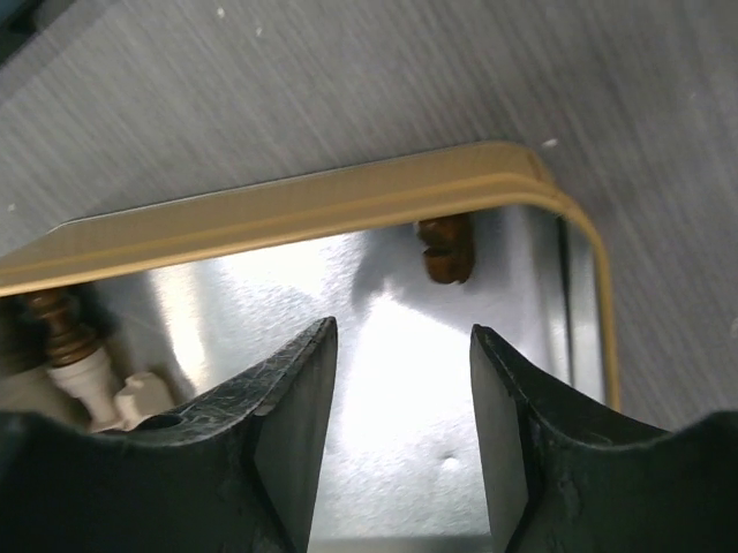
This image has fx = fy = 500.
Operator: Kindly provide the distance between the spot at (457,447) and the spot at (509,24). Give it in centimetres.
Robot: I'd say 15 cm.
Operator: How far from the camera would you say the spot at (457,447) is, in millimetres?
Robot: Roughly 199 mm from the viewpoint.
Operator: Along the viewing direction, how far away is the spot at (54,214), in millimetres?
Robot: Approximately 181 mm.
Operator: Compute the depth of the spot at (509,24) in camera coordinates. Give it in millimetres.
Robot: About 136 mm from the camera.
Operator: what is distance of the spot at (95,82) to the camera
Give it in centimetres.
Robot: It's about 16 cm away.
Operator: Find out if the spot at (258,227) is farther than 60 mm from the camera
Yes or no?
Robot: Yes
